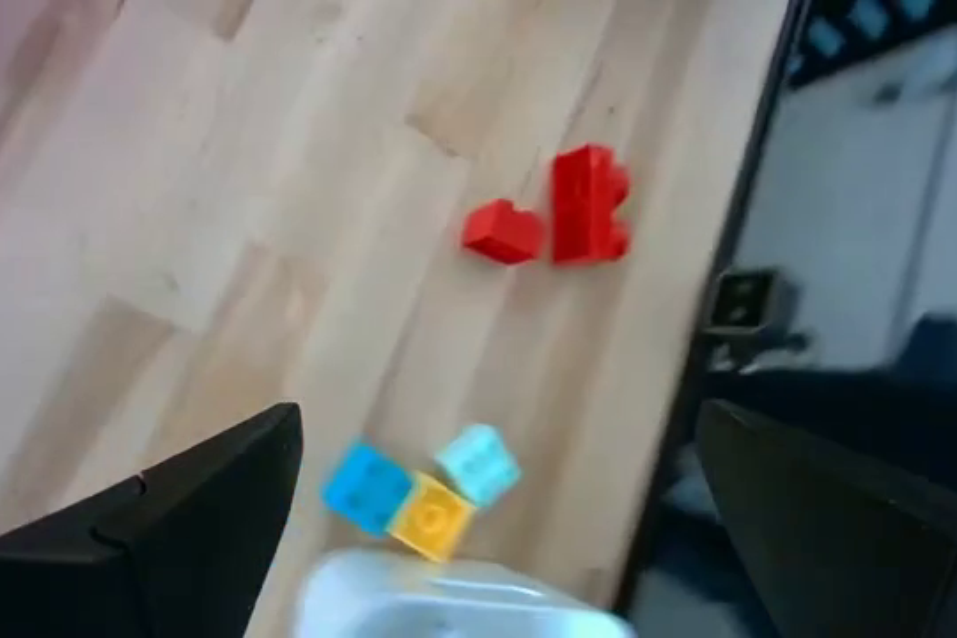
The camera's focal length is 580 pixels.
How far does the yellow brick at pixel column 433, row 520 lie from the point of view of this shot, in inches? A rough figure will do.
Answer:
11 inches
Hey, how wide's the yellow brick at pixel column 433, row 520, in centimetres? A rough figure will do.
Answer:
3 centimetres
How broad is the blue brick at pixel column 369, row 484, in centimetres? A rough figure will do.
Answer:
3 centimetres
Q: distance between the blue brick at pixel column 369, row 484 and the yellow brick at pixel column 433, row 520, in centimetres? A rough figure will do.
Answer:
4 centimetres
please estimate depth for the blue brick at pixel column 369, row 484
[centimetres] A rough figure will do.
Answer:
27 centimetres
